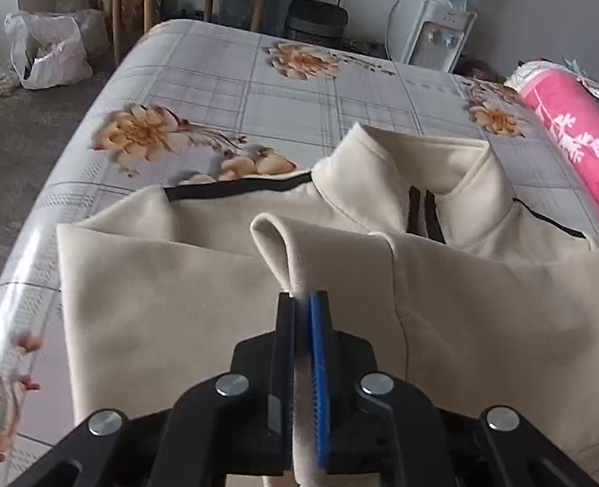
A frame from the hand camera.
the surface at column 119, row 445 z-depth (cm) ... 6.4
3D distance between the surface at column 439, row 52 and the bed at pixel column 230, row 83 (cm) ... 144.8
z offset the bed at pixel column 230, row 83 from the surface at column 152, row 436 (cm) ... 34.4
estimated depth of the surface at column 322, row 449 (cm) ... 7.2
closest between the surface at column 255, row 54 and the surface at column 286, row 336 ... surface at column 286, row 336
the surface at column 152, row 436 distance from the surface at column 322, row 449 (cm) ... 3.4
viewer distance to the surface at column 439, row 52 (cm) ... 152.6
